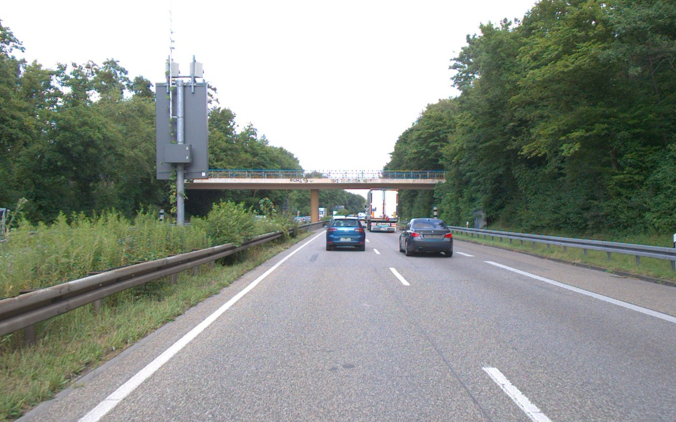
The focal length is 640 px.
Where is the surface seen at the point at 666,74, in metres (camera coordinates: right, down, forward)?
(14.02, -5.55, 27.20)

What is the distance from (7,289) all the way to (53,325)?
3.40ft

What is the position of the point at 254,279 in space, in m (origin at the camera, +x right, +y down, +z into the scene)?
(-2.01, 1.57, 15.48)

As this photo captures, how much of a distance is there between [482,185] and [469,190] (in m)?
3.45

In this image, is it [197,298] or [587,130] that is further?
[587,130]

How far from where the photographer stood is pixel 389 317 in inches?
384

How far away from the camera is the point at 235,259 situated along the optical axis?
18852 mm

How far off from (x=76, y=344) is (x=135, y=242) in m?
6.10

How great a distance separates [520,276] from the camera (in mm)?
17195

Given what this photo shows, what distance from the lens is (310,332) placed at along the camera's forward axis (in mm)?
8411

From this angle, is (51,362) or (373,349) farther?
(373,349)

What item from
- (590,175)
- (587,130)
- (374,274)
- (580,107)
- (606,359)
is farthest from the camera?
(590,175)

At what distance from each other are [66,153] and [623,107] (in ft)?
113

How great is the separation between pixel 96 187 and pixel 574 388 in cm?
5155

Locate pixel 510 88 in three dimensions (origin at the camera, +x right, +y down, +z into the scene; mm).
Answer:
(9138, -6227, 33932)

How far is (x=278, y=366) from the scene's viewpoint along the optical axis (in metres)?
6.53

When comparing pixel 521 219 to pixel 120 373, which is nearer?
pixel 120 373

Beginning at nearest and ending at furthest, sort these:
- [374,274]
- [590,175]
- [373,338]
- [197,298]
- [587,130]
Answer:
[373,338]
[197,298]
[374,274]
[587,130]
[590,175]

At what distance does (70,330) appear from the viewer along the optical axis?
24.7 feet

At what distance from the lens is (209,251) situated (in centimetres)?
1440

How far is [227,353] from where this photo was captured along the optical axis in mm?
7207

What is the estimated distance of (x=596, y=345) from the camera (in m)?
7.76

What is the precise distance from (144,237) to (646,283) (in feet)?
38.4
